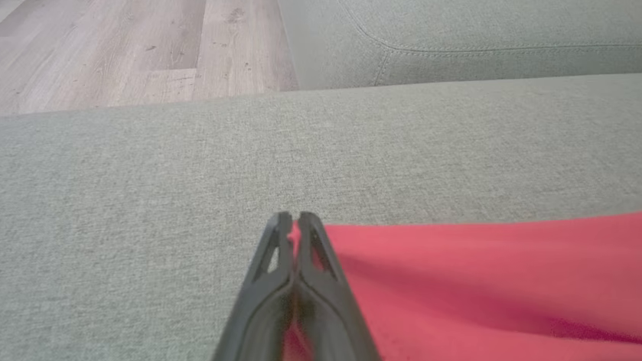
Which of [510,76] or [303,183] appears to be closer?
[303,183]

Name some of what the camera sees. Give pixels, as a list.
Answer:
- red fabric (531, 299)

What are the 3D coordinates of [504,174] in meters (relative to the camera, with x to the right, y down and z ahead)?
(0.100, -0.003, 0.212)

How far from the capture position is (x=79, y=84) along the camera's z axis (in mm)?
957

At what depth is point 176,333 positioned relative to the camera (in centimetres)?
13.9

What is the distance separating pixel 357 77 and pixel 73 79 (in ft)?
2.924

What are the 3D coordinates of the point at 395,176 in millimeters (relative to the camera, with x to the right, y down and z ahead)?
(40, -2, 209)

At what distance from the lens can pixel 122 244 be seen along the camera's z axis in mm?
169

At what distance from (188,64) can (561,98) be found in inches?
38.85

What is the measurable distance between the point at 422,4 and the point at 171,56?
2.771 feet

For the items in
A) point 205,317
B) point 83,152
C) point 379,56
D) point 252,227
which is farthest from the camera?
point 379,56

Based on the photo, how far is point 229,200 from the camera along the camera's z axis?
191 millimetres

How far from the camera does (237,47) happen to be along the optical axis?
3.766 ft

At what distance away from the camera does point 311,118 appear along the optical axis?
25.9cm

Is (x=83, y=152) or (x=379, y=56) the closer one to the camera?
(x=83, y=152)

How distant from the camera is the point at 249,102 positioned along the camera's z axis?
28.6 cm

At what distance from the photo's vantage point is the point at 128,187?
0.650 feet

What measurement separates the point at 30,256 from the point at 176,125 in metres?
0.124
